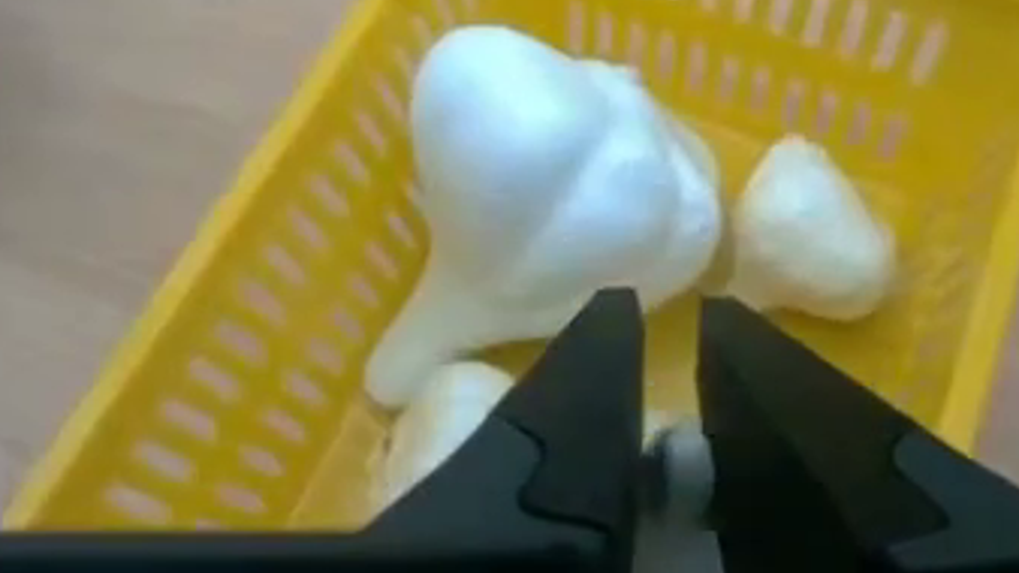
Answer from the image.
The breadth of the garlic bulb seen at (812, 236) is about 30 mm.
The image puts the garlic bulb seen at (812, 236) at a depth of 170 mm.
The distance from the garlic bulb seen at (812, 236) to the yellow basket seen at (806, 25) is 40 mm.
